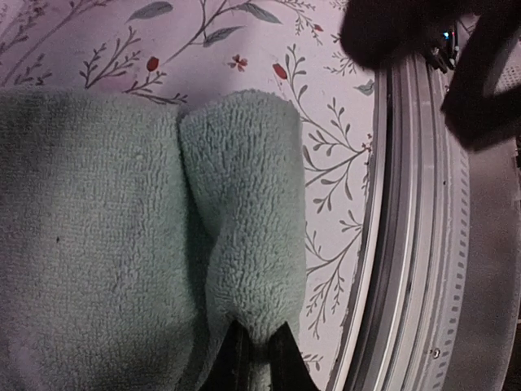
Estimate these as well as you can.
**Figure out whether the green towel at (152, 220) lies left or right of the hand.**
left

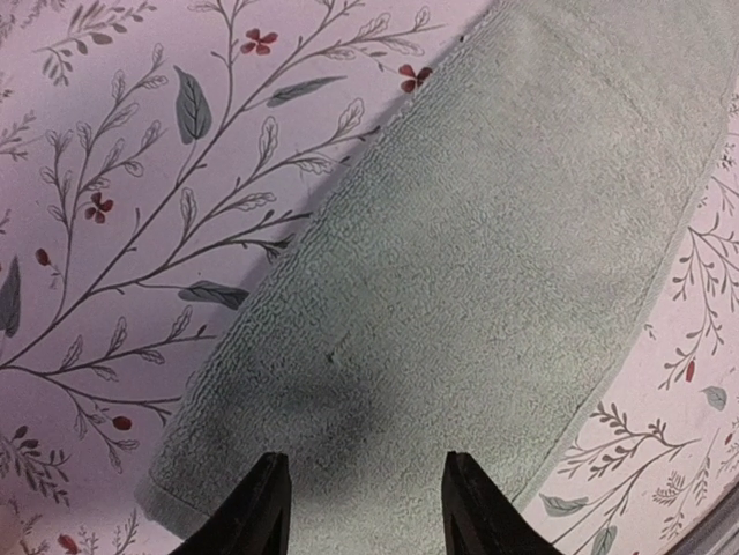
**Figure out whether the green towel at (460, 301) lies left or right of the hand.**
right

